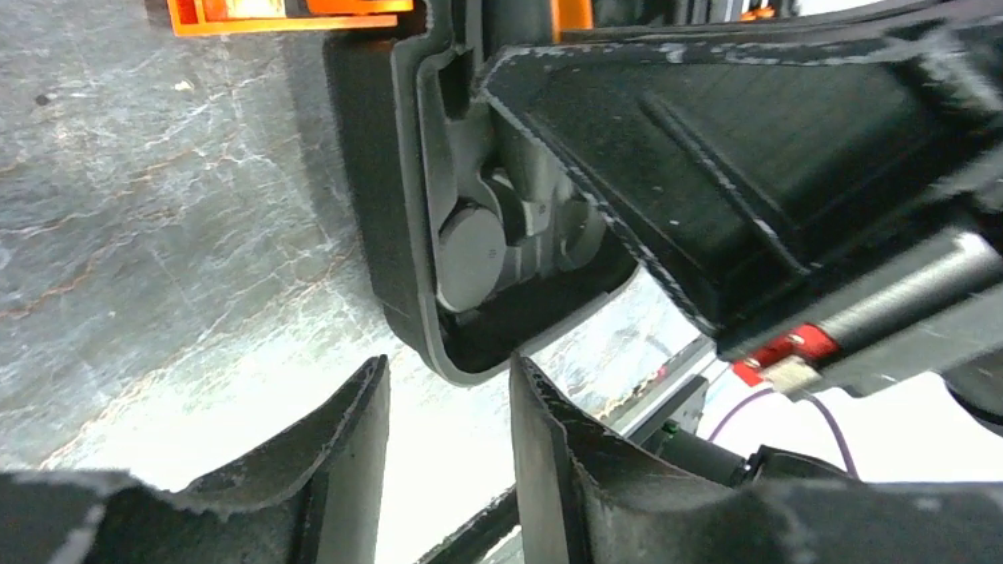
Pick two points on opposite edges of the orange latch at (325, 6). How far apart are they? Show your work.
True span ≈ 4.8 cm
Edge pixels: (170, 6), (412, 6)
Span in pixels = 412 - 170 = 242 px
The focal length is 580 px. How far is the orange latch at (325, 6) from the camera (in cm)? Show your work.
Distance from the camera = focal length · true span / span in pixels = 580 · 4.8 / 242 = 11.5 cm
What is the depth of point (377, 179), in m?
0.150
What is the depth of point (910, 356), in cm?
10.6
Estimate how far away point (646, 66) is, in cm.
12.0
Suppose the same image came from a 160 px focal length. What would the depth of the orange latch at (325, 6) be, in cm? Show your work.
Distance from the camera = focal length · true span / span in pixels = 160 · 4.8 / 242 = 3.2 cm
